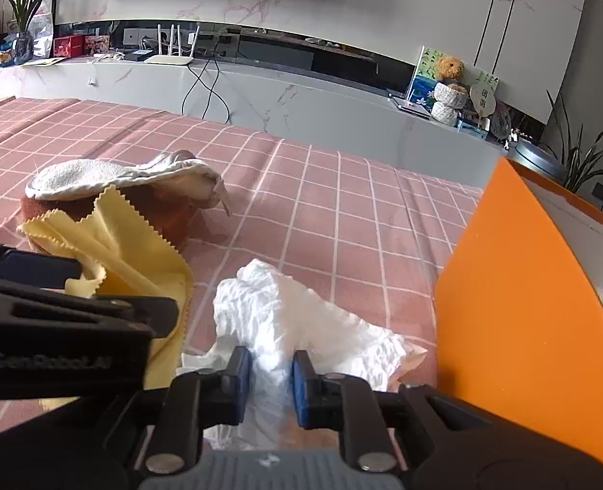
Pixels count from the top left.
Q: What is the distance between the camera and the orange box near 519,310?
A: 0.130 m
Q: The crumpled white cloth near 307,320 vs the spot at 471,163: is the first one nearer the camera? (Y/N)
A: Y
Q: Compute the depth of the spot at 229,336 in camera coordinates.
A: 0.129 m
